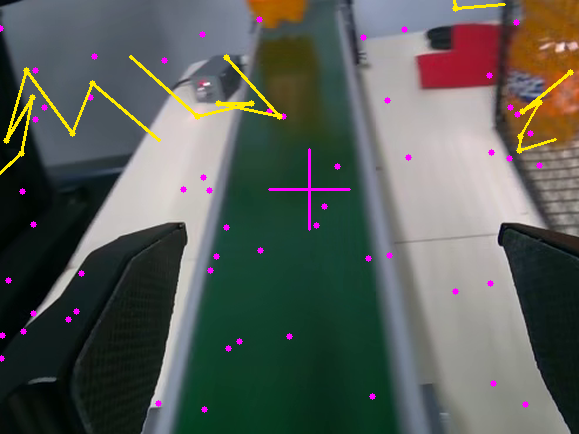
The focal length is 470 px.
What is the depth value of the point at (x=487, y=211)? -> 32.2 cm
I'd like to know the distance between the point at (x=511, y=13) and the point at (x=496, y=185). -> 12.6 cm
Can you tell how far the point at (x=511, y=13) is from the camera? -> 32.4 cm
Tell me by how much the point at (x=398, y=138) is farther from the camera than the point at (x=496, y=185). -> 7.2 cm
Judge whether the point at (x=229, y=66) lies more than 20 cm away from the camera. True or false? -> True
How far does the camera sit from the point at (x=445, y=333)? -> 25.4 cm
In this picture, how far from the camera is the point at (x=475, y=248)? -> 29.9 cm
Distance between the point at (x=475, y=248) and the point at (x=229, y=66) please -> 36.8 cm
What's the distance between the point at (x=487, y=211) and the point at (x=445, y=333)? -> 11.0 cm
